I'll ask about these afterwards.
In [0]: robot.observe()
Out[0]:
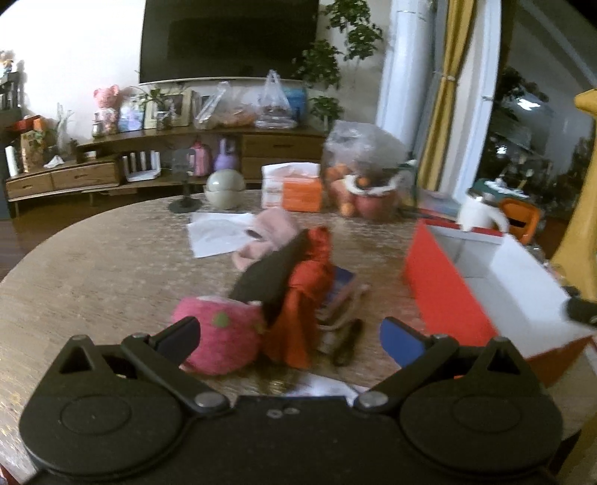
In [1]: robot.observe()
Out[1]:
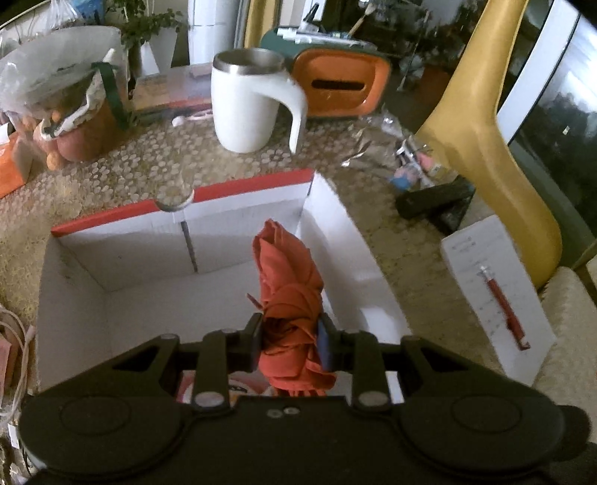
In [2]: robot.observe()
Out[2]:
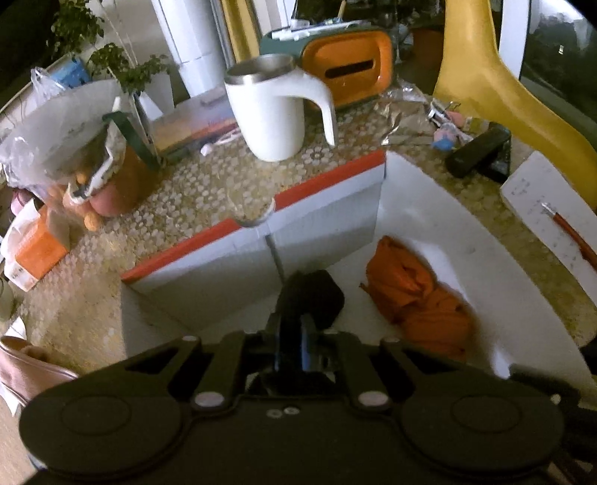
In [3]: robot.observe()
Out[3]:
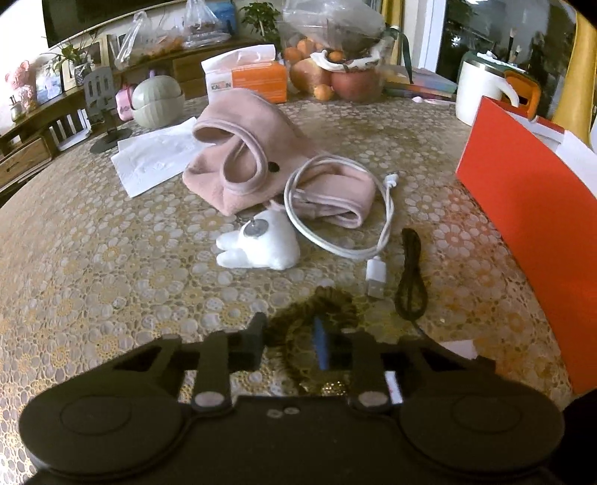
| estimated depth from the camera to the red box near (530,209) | 17 cm |
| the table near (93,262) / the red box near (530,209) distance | 39 cm |
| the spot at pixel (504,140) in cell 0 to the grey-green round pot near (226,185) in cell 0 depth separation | 144 cm |
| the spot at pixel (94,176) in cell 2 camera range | 30 cm |
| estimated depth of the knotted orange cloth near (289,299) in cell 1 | 14 cm |
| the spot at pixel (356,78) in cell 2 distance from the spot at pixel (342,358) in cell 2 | 44 cm |
